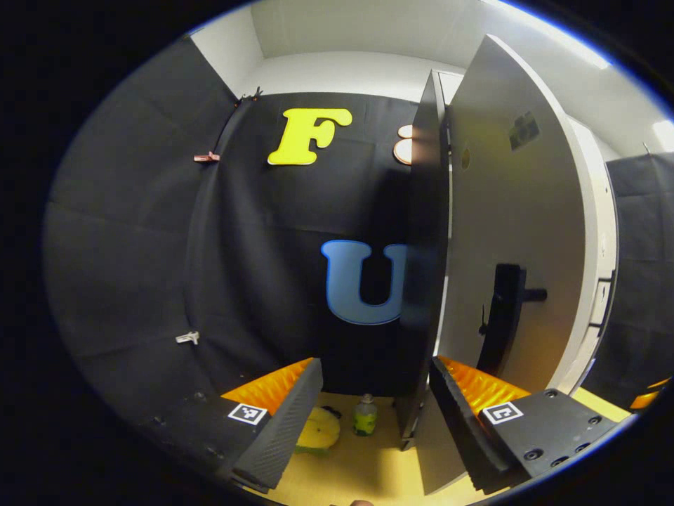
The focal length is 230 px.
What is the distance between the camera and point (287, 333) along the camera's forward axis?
0.740 m

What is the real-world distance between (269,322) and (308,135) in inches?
31.39

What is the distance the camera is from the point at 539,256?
12.3 cm

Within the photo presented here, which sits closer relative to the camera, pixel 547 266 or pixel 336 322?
pixel 547 266

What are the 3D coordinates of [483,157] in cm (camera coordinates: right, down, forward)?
(18.3, -14.5, 21.9)

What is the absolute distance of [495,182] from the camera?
0.197 metres

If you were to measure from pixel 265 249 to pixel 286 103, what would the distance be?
73.3 cm

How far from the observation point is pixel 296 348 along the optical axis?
74.0 centimetres

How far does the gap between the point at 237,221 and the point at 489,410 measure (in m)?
0.827

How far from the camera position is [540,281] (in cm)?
11.8

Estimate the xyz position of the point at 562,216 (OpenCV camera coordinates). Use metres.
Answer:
(0.156, -0.031, 0.095)

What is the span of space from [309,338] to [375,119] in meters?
0.971

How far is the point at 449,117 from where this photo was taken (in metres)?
0.313

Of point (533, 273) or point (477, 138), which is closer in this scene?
point (533, 273)

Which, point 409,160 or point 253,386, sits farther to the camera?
point 409,160

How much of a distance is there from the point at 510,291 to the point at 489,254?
128 millimetres

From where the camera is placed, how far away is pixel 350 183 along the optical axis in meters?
0.738

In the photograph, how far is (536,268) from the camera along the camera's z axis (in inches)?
4.98

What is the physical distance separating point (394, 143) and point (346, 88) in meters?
0.441

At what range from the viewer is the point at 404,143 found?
0.707m

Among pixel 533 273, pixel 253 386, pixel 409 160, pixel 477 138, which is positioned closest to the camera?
pixel 253 386

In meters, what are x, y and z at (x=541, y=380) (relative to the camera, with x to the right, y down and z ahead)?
(0.142, 0.108, 0.083)

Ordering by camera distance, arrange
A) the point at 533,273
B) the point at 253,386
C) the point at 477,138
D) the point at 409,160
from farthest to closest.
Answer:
1. the point at 409,160
2. the point at 477,138
3. the point at 533,273
4. the point at 253,386
